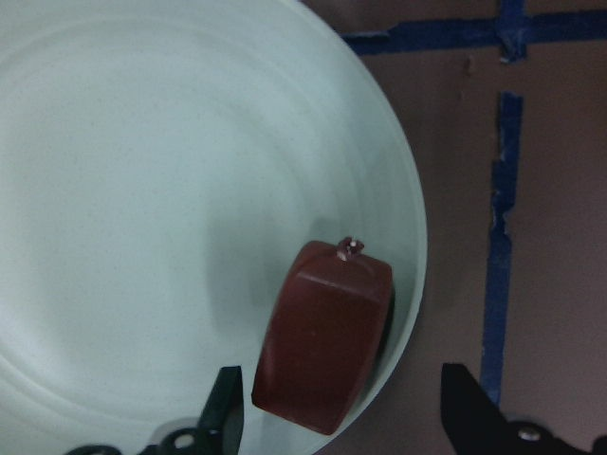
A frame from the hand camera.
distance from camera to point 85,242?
16.9 centimeters.

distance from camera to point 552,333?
19.2 centimeters.

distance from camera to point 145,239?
16.9 centimeters.

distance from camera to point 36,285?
17.3 centimeters.

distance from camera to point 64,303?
17.6 centimeters.

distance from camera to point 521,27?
15.6 centimeters.

